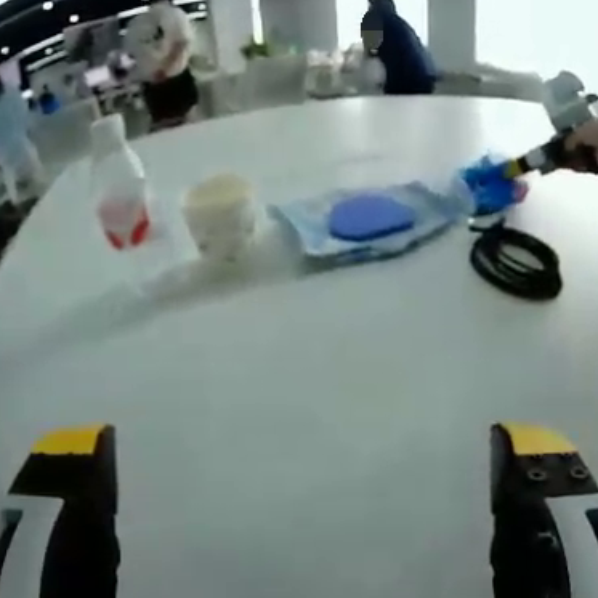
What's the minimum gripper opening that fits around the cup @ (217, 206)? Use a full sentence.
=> To fit around the cup @ (217, 206), the fingers should spread 0.062 m.
